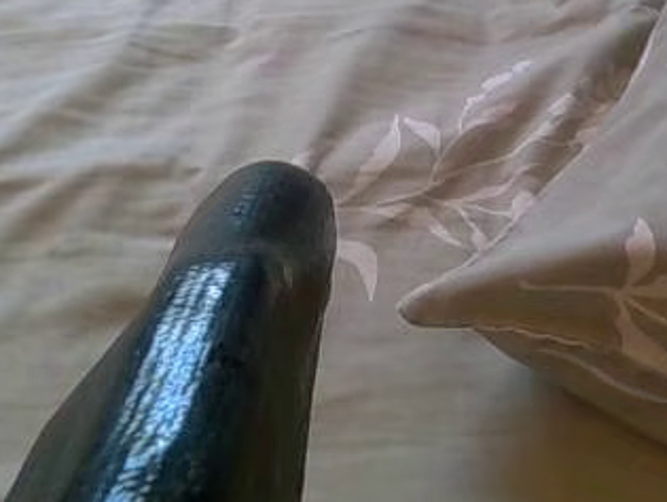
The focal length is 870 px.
Is it point column 272, row 265 or point column 339, row 151 that's farther from the camera?
1: point column 272, row 265
2: point column 339, row 151
-> 2: point column 339, row 151
Is it point column 649, row 272 or point column 365, row 342 that's farther from the camera?
1: point column 649, row 272
2: point column 365, row 342
-> 2: point column 365, row 342
Is it point column 458, row 443 or point column 363, row 49 that's farther from the camera?
1: point column 363, row 49
2: point column 458, row 443
-> 1: point column 363, row 49
What distance is there between point column 363, row 49 and point column 649, row 272?
1: 16.3 cm
2: 24.2 cm
-> 2: 24.2 cm
Compute the depth of point column 111, row 312 in camera coordinates.
1: 78.3 cm
2: 157.0 cm
3: 39.0 cm
4: 19.5 cm
-> 3: 39.0 cm
